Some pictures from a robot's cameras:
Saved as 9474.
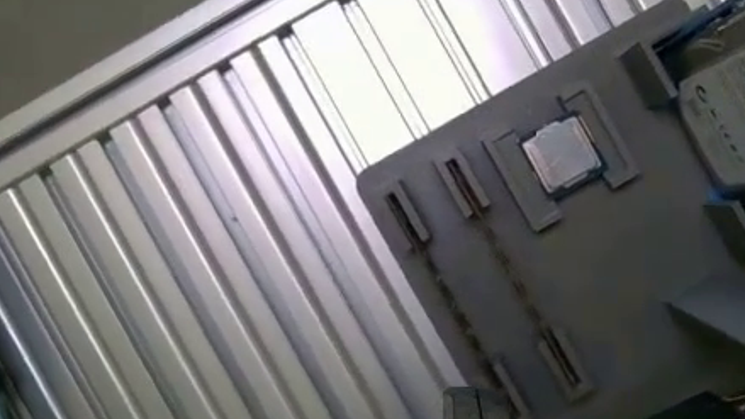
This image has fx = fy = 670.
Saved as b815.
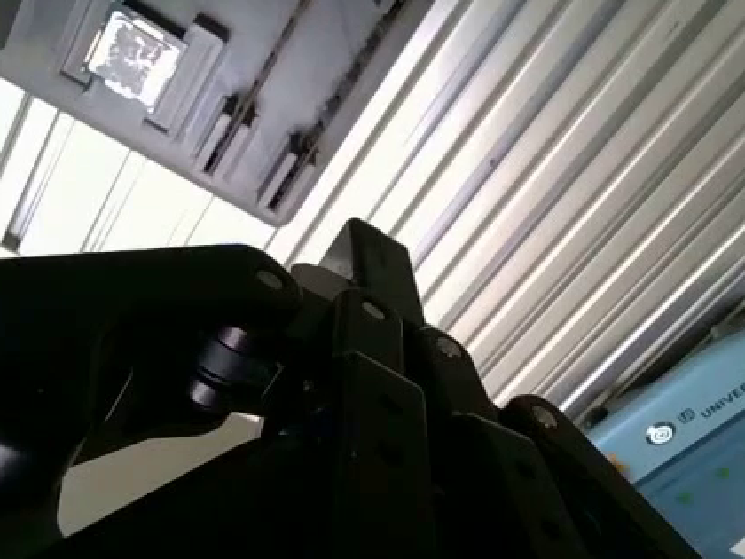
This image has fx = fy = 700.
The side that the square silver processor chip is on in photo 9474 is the right.
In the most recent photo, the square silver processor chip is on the left.
